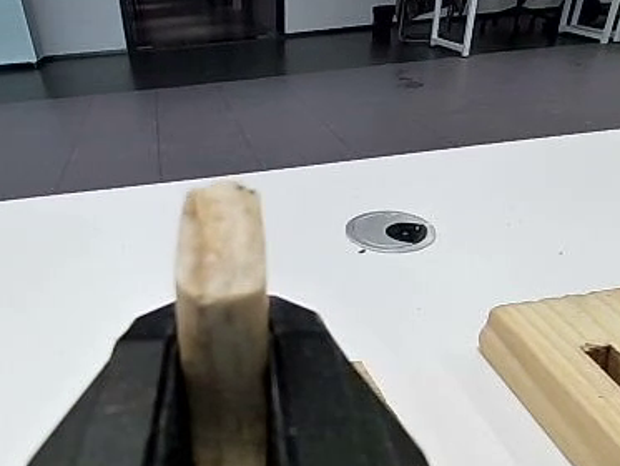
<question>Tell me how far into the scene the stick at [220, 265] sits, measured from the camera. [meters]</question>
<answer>0.067 m.</answer>
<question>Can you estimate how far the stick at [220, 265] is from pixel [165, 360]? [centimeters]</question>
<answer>1.6 cm.</answer>
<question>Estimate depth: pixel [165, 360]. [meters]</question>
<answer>0.068 m.</answer>
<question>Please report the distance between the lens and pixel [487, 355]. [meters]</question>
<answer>0.225 m.</answer>
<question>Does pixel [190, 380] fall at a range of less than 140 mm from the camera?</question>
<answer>Yes.</answer>
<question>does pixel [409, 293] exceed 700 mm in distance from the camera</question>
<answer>No.</answer>
